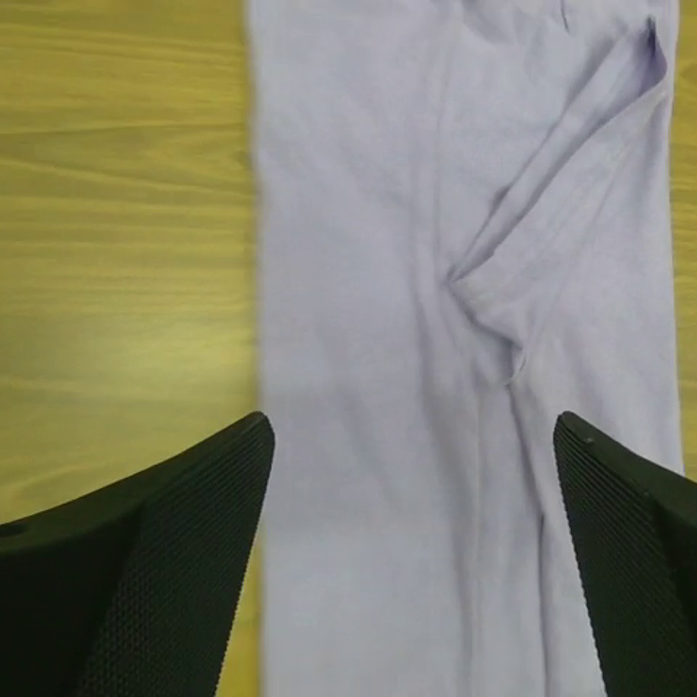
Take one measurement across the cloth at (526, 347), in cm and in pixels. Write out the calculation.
Actual span: about 23.4 cm
Edge pixels: (261, 349), (675, 346)
Apparent span = sqrt((675 - 261)^2 + (349 - 346)^2) = 414 px
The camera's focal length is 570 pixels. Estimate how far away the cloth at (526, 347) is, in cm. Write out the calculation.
Depth = focal length * actual span / apparent span = 570 * 23.4 / 414 = 32.2 cm
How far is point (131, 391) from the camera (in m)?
0.275
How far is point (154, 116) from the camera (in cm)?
27.5
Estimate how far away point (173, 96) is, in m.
0.276
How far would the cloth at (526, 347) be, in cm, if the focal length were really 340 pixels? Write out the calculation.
Depth = focal length * actual span / apparent span = 340 * 23.4 / 414 = 19.2 cm
